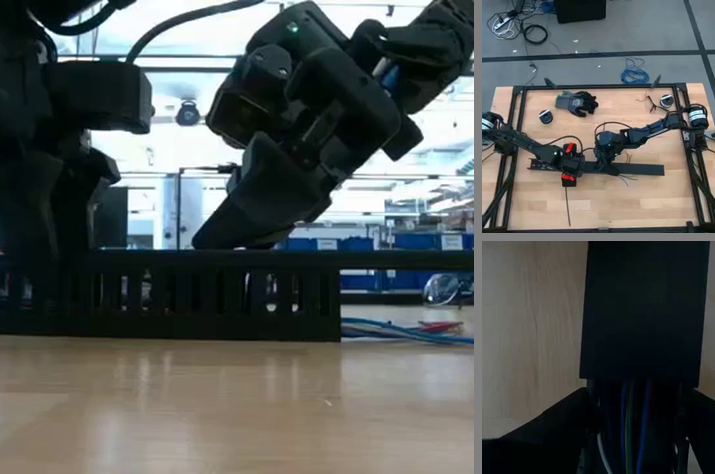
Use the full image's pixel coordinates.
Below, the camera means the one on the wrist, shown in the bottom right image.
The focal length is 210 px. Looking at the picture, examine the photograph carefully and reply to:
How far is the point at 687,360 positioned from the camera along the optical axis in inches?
3.31

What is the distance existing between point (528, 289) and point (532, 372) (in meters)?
0.06

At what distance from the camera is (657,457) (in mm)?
98

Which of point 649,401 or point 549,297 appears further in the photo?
point 549,297

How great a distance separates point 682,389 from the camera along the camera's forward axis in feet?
0.31

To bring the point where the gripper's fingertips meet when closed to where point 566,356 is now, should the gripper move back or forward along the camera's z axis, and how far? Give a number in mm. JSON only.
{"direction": "forward", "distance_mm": 32}

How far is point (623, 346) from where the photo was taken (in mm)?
91

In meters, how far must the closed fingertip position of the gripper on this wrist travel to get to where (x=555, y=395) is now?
0.06

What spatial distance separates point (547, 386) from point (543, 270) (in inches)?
3.02

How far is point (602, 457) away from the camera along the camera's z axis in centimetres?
10.0

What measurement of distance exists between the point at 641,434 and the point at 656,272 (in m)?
0.07

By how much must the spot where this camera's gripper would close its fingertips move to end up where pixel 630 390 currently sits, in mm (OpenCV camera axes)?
(-5, -4, -9)

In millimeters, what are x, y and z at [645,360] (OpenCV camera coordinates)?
(20, 1, 88)

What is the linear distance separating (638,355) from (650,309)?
20 mm

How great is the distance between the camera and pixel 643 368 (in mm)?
88

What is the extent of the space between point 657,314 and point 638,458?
0.07 meters

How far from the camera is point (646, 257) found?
3.50 inches

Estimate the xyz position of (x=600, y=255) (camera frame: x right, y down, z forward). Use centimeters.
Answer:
(0.1, -4.5, 9.3)

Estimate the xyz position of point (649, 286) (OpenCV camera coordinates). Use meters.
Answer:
(0.022, -0.031, 0.089)

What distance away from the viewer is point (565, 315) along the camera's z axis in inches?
5.48

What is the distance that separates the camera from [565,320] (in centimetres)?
13.9

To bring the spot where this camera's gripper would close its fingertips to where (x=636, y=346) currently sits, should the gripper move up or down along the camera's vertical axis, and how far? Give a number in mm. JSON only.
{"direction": "up", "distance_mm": 25}

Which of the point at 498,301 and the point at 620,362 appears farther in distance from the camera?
the point at 498,301

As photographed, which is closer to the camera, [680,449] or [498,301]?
[680,449]
